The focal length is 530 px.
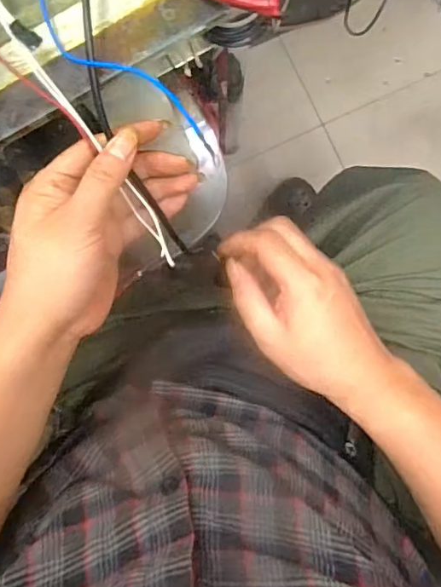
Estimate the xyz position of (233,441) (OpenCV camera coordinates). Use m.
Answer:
(0.009, 0.103, 0.405)

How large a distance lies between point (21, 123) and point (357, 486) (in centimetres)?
36.1

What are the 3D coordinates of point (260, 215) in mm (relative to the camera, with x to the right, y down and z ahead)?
(81, -163, 1077)

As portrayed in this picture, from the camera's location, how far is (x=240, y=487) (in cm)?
36.6

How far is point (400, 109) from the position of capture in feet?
3.696

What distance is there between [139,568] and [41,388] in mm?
117

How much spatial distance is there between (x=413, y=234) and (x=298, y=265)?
0.239 metres

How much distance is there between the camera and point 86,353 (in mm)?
560

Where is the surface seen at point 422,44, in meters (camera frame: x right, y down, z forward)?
(0.452, -0.557, 1.128)

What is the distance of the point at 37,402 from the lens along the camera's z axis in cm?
35.0

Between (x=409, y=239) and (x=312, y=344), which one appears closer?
(x=312, y=344)

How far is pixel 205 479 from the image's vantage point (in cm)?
36.9

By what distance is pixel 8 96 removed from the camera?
0.318 meters

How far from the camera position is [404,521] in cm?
50.0

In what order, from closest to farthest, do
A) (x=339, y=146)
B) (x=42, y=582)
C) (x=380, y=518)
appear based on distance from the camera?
(x=42, y=582)
(x=380, y=518)
(x=339, y=146)

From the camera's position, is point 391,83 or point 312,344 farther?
point 391,83

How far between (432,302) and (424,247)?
0.059 metres

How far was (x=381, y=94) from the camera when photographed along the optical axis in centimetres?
113.9

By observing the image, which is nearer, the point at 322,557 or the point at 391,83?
the point at 322,557

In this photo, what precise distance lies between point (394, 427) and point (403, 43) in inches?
40.07

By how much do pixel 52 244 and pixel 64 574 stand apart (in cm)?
19.4

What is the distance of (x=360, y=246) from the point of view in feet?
1.910

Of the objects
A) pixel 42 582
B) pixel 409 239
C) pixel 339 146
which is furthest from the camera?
pixel 339 146
